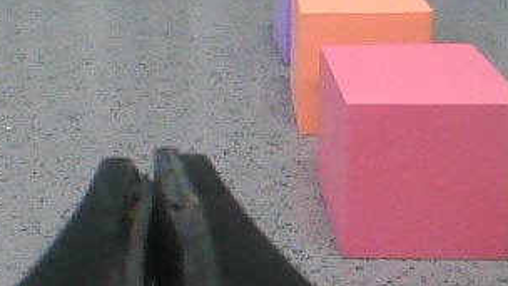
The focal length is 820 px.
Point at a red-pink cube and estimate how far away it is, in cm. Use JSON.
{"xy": [425, 124], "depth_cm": 27.9}
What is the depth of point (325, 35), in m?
0.38
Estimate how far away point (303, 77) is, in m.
0.39
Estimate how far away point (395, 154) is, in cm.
28.4
